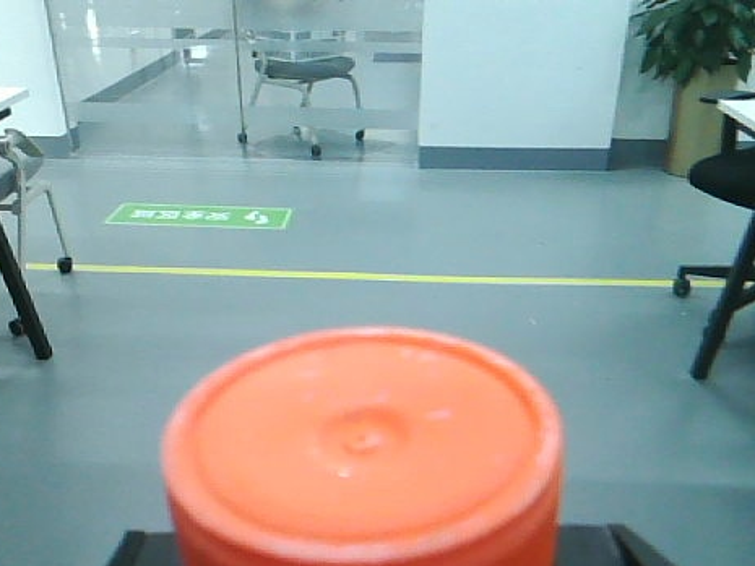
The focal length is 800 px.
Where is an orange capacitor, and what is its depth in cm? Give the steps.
Pixel: (361, 487)
Edge pixels: (181, 553), (556, 553)
Span in the image = 556 - 181 = 375 px
Real span ~ 3.8 cm
Depth = focal length * real span / span in the image = 800 * 3.8 / 375 = 8.1 cm
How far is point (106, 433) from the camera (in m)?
2.00
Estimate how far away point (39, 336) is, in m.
2.29
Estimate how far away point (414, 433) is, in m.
0.09
